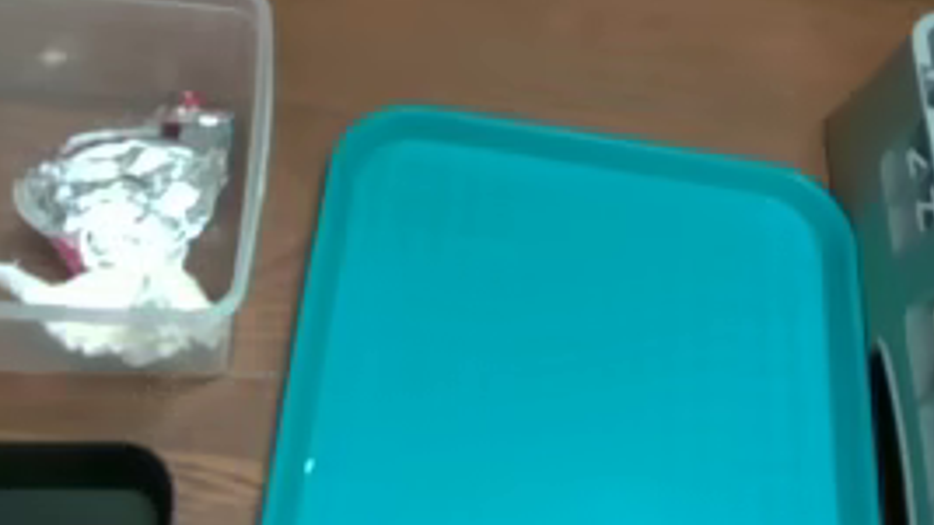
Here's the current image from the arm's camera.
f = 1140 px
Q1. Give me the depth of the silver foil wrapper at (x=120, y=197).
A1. It's 535 millimetres away.

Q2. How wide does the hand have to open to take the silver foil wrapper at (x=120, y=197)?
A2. My estimate is 93 millimetres.

